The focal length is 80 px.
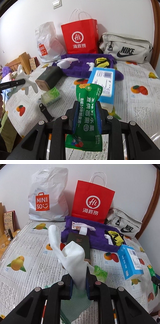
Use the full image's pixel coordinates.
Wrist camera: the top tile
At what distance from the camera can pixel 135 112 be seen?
0.573 ft

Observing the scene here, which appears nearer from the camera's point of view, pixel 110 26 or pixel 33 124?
pixel 33 124

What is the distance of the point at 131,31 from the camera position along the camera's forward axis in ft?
1.251

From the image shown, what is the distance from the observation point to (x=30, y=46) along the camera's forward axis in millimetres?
767

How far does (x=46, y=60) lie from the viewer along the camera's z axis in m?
0.595

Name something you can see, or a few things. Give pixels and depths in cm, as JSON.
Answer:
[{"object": "blue tissue pack", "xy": [104, 81], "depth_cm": 23.1}]

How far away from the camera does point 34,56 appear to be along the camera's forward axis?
85.1 cm

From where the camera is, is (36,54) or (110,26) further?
(36,54)

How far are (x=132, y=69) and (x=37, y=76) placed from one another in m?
0.600

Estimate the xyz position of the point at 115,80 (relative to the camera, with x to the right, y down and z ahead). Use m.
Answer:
(0.155, -0.001, 0.305)

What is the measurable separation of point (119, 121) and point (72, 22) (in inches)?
21.31

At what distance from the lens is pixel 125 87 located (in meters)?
0.264

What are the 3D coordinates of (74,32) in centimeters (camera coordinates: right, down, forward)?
(-4.3, -31.7, 43.6)

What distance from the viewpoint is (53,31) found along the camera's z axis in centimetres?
45.0

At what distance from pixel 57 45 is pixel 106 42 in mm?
352

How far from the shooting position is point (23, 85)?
0.219 m

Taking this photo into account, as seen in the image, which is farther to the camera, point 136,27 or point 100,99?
point 136,27

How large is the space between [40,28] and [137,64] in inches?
27.63
